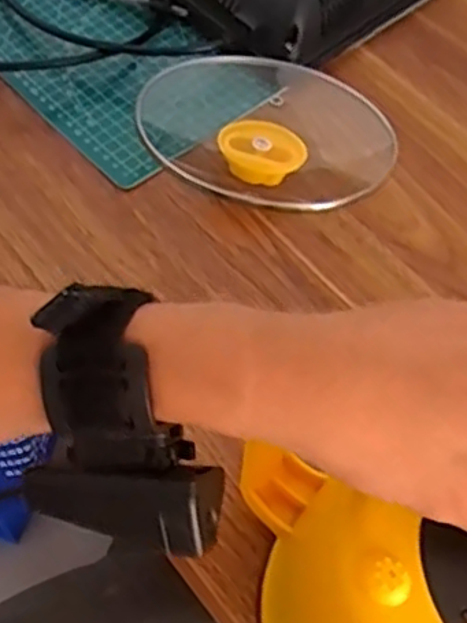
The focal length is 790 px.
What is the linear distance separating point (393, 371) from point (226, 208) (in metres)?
0.282

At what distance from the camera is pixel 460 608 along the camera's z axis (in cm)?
28.9

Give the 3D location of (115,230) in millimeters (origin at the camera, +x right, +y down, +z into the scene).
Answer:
(-77, -53, 509)

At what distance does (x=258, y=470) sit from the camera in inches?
15.56

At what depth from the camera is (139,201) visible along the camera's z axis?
0.520m

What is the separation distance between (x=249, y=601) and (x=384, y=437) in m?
0.180

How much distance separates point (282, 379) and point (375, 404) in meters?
0.030

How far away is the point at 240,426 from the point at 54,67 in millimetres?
381

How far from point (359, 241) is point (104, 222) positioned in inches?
6.53

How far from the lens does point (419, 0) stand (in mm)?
648

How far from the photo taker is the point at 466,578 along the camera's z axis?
11.63 inches

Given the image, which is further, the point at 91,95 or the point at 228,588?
the point at 91,95

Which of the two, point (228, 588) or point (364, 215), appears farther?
point (364, 215)

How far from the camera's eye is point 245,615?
0.388 metres

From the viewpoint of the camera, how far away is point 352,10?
59.6 cm

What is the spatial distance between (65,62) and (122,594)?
0.359 metres

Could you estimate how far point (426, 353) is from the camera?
0.257 metres

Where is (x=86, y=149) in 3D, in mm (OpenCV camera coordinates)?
(-102, -112, 540)

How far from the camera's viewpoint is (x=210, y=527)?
0.282 meters

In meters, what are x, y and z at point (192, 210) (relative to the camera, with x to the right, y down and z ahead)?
(-0.028, -0.066, 0.517)
